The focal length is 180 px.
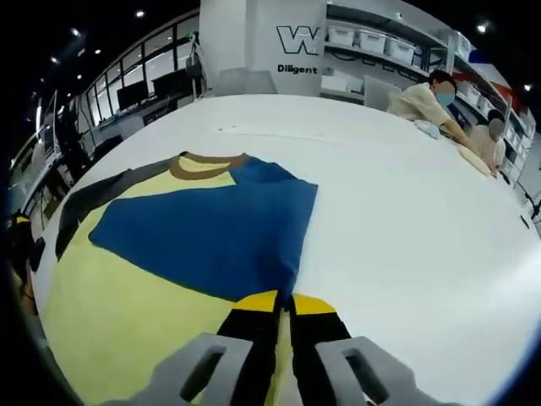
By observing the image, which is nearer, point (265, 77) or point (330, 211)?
point (330, 211)

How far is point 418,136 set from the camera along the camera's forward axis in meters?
0.466

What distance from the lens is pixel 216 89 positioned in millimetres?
1667

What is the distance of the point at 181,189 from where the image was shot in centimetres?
20.8

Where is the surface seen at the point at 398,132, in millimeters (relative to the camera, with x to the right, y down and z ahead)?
(386, -262, 449)

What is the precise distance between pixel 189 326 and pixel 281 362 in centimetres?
7.2

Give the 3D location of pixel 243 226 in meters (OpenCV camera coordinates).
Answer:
(-0.035, 0.013, 0.163)

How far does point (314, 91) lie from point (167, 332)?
2.628m

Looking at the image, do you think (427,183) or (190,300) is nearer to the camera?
(190,300)

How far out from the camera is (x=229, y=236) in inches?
6.13

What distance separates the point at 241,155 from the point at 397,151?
1.105ft

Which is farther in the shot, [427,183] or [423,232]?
[427,183]

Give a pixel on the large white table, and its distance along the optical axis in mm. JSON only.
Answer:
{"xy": [406, 220], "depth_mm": 180}

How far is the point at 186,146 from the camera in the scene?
1.042ft

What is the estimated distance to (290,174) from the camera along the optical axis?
0.220 meters

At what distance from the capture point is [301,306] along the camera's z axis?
88mm

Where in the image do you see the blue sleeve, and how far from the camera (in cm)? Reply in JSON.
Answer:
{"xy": [212, 228], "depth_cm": 16.1}

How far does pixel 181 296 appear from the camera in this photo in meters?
0.117

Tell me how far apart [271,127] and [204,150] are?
165 millimetres
